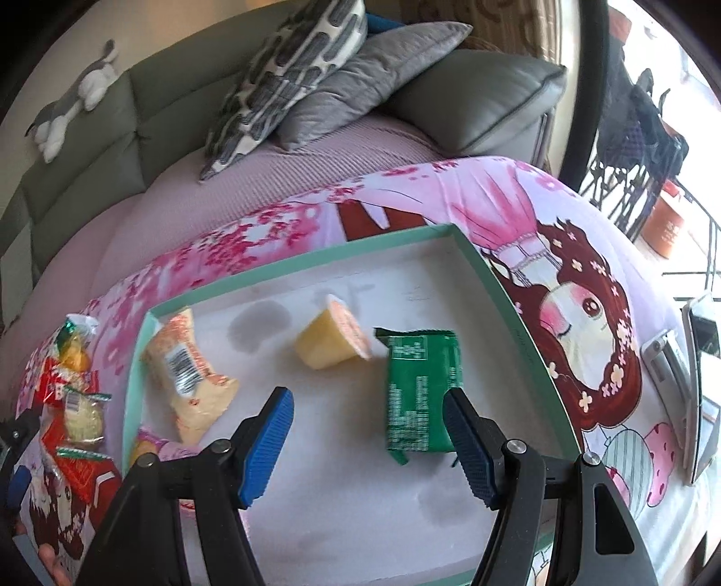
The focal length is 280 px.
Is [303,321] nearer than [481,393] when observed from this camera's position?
No

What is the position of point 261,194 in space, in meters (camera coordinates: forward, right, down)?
(0.335, -0.144, -0.170)

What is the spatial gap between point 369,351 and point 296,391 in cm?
5.6

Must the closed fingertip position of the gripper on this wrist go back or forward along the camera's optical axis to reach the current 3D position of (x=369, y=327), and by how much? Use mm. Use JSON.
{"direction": "forward", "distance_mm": 68}

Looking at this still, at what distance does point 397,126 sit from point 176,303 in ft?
1.442

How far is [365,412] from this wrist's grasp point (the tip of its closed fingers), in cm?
4.2

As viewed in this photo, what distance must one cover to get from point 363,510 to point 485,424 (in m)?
0.097

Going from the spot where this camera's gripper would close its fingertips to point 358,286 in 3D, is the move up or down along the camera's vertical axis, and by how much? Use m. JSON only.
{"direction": "up", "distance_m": 0.061}

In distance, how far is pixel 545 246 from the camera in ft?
0.727

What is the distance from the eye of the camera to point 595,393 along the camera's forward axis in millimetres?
142

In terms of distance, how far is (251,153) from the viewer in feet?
1.302

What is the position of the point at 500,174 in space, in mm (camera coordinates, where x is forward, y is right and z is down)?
(300, 179, -190)

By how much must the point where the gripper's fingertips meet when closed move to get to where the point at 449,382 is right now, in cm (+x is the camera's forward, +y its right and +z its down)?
(1.3, 4.4, -0.1)

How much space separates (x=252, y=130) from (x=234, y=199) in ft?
0.456

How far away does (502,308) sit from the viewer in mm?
171

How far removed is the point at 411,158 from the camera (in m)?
0.367

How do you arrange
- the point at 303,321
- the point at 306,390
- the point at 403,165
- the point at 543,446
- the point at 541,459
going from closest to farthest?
the point at 541,459, the point at 543,446, the point at 306,390, the point at 303,321, the point at 403,165

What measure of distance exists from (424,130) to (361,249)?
33.2cm

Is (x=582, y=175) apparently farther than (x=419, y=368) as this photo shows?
Yes

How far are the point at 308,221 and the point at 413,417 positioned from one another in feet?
0.737

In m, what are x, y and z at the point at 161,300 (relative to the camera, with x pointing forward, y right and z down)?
(0.248, -0.228, -0.020)

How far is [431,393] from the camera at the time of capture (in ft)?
0.460

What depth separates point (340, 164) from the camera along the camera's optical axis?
1.160 feet

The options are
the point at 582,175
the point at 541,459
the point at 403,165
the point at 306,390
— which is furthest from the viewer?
the point at 582,175

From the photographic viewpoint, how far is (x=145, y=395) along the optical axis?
17.4cm

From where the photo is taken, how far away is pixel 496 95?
28.9 centimetres

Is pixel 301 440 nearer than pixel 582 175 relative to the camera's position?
Yes
